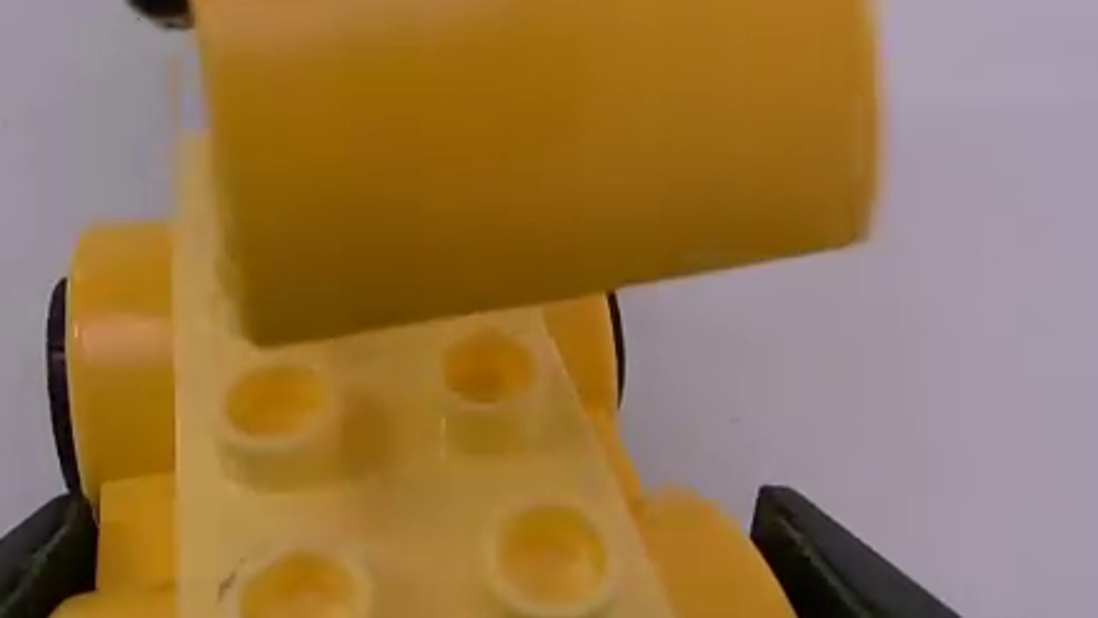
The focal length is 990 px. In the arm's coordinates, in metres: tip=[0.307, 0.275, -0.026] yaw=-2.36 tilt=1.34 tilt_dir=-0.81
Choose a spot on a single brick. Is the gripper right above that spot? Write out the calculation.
Single brick: at (523, 51)
Where the gripper would land: (430, 548)
Error right in the image ≈ 0.000 m
Error up in the image ≈ -0.010 m (measured parallel to the ground, though from here the point appears above the landing spot)
Image right, in the arm's axes = (cos(yaw), sin(yaw)) = (cos(-2.36), sin(-2.36)) = (-0.710, -0.704)
Image up, in the arm's axes = (-sin(yaw), cos(yaw)) = (0.704, -0.710)
Move = error right × image right + error up × image up = 0.000 × (-0.710, -0.704) + (-0.010) × (0.704, -0.710) = (-0.007, 0.007) m
New position = tip + move = (0.307, 0.275) + (-0.007, 0.007) = (0.300, 0.282) m
Length of the move = √((-0.007)² + 0.007²) = 0.010 m
Lined up (within 0.02 m)? 0.010 < 0.02, so yes
